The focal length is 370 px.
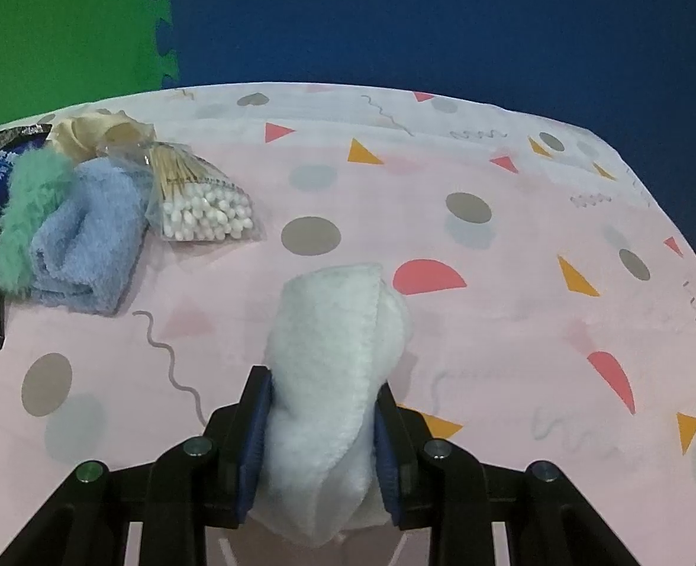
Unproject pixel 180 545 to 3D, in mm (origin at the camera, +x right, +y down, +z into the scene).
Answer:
(-28, 47, 47)

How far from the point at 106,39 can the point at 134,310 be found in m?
0.388

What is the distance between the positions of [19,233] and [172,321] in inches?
3.63

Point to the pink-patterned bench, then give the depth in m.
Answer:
[499,347], 0.154 m

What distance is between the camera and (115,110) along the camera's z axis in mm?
307

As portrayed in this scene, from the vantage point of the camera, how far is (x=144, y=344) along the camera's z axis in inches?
5.46

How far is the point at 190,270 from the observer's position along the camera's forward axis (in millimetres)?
168

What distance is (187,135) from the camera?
0.265 meters

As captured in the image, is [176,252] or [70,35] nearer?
[176,252]

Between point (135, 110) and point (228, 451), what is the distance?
1.228 feet

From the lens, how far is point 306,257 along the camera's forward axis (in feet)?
0.597

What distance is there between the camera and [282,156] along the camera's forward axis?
246mm

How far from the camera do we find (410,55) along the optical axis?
334mm

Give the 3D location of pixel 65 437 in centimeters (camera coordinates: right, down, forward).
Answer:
(-11.2, 6.3, 10.3)

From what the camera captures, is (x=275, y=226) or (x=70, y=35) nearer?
(x=275, y=226)

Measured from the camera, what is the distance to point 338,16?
0.305m

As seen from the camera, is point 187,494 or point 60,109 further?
point 60,109

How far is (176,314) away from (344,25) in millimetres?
337
